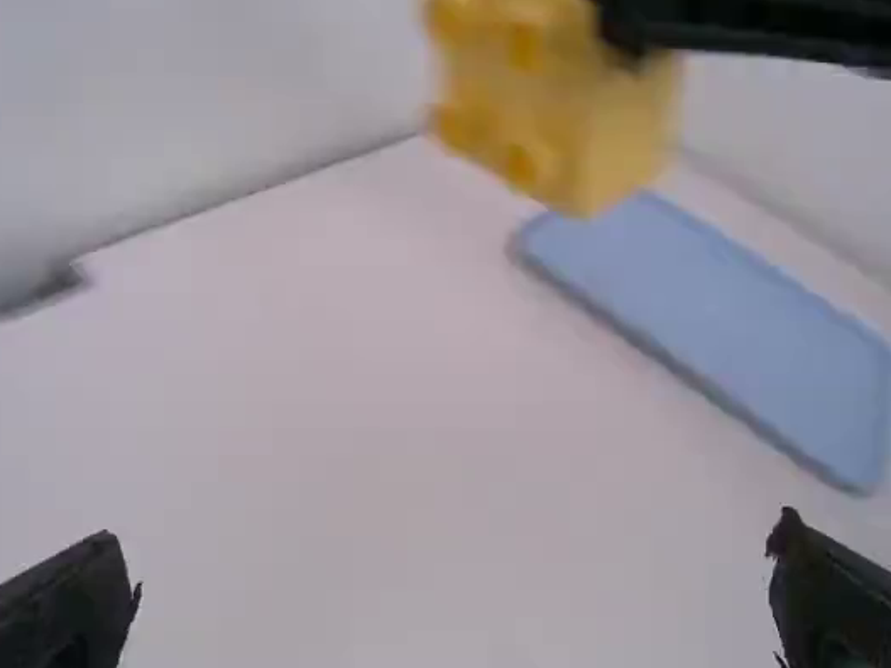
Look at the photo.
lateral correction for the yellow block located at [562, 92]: 1.4 cm right
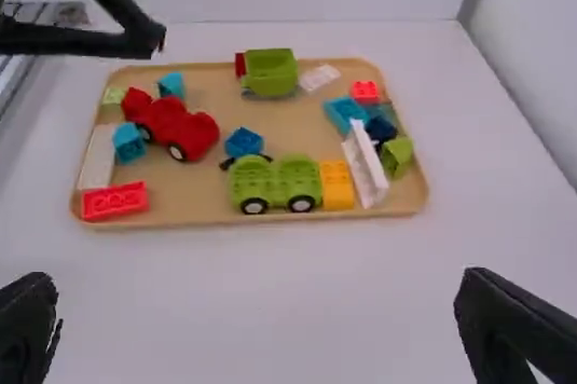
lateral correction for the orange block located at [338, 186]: 8.4 cm right
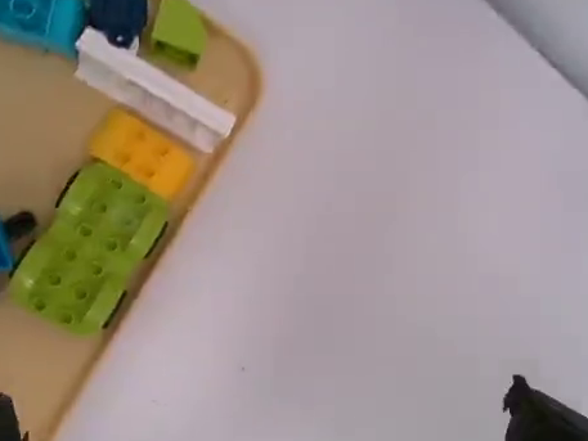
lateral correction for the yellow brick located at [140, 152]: 7.5 cm left
